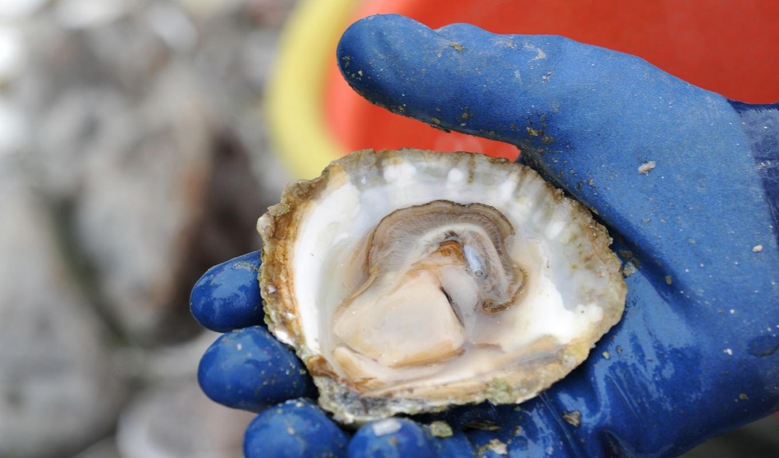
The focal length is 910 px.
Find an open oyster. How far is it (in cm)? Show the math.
Location: (435, 280)
Endpoints: (261, 274), (622, 286)
Span in pixels = sqrt((622 - 261)^2 + (286 - 274)^2) = 361 px
True span ≈ 9.0 cm
Distance from the camera = focal length * true span / span in pixels = 910 * 9.0 / 361 = 22.7 cm
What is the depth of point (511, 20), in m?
0.308
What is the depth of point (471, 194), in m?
0.236
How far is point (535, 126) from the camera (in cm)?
21.6
